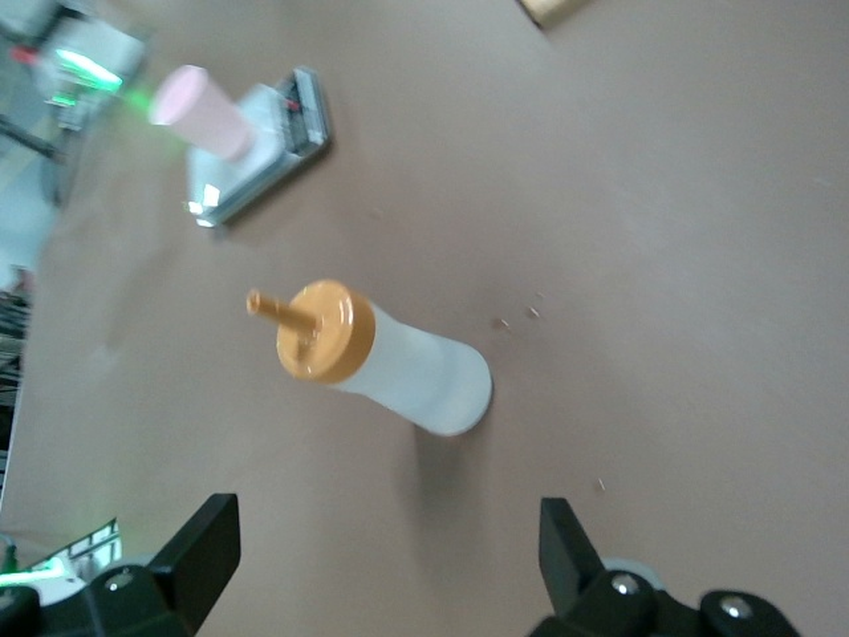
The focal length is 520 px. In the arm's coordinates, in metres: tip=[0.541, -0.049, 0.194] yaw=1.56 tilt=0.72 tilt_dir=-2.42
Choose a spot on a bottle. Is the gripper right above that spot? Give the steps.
Bottle: at (340, 341)
Where the gripper would land: (569, 518)
Error right in the image: about -0.056 m
Error up in the image: about 0.079 m
Image right, in the arm's axes = (cos(yaw), sin(yaw)) = (cos(1.56), sin(1.56)) = (0.011, 1.000)
Image up, in the arm's axes = (-sin(yaw), cos(yaw)) = (-1.000, 0.011)
Move = error right * image right + error up * image up = -0.056 * (0.011, 1.000) + 0.079 * (-1.000, 0.011) = (-0.080, -0.055) m
Target = tip + move = (0.541, -0.049) + (-0.080, -0.055) = (0.461, -0.104) m
Distance to move = sqrt((-0.080)^2 + (-0.055)^2) = 0.097 m
Lined up (within 0.02 m)? 0.097 >= 0.02, so no
